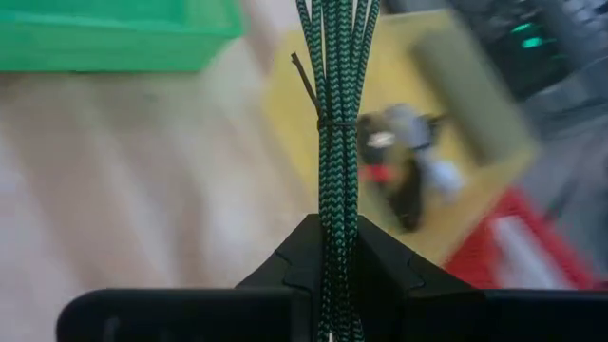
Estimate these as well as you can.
What's the depth of the surface at (94,111) in this frame, in cm? Number only.
19.6
What's the camera depth reading for the surface at (280,147), in cm? Number only.
25.3
Estimate the extra distance from the camera to the surface at (456,41) compared with the surface at (365,271). Give it in cm. Number only.
27.0
